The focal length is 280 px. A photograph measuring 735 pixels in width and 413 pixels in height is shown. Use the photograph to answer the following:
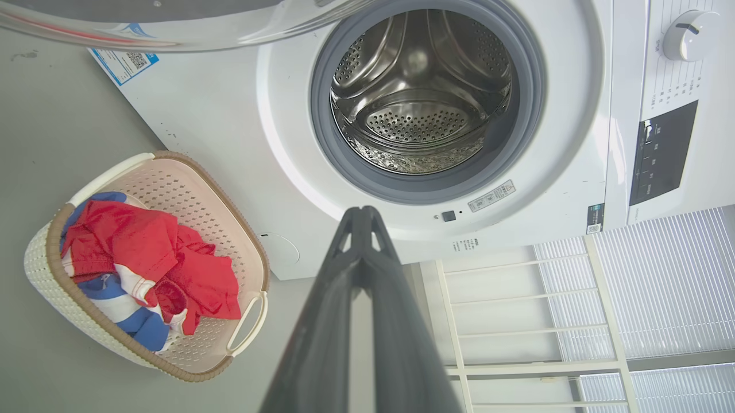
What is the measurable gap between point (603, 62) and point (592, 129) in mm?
90

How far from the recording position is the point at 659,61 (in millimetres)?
340

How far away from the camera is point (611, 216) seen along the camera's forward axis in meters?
0.475

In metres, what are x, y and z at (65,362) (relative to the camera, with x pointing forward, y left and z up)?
(0.353, 0.404, -0.220)

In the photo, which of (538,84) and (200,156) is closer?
(538,84)

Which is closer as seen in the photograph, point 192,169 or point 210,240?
point 192,169

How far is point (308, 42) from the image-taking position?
39.8 cm

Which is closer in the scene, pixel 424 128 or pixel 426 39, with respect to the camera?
pixel 426 39

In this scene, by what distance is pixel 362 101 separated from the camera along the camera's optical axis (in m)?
0.844

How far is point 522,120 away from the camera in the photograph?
41.1 centimetres

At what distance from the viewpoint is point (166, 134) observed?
1.675ft

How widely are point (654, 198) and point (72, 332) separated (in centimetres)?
91.0

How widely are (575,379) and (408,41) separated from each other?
2254 mm

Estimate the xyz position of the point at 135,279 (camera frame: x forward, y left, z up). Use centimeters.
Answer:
(32.9, 27.6, -9.6)

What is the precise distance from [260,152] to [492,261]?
6.119 ft

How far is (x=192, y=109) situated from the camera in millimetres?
470

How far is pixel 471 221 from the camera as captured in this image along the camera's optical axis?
53.8 centimetres

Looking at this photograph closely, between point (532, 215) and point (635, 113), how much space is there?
0.673 feet

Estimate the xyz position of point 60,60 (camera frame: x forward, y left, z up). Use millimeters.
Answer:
(420, 490, 224)

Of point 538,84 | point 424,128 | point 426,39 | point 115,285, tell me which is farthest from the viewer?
point 424,128

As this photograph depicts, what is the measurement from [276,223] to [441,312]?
6.028 feet

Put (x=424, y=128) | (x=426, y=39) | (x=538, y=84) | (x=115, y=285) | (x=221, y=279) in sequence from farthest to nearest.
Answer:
(x=424, y=128) → (x=426, y=39) → (x=221, y=279) → (x=538, y=84) → (x=115, y=285)

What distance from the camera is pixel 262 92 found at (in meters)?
0.440
